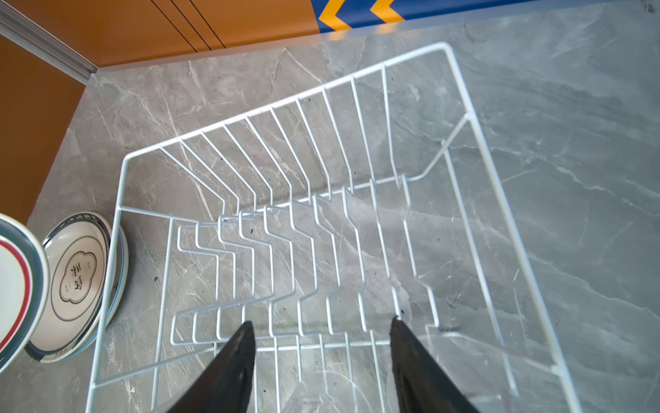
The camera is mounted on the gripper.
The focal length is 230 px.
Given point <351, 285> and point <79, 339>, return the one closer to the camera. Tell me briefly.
Point <351, 285>, by the look of it.
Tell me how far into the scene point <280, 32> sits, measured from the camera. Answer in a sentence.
It's roughly 0.415 metres from the lens.
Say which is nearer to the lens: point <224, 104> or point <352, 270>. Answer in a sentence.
Point <352, 270> is nearer the lens.
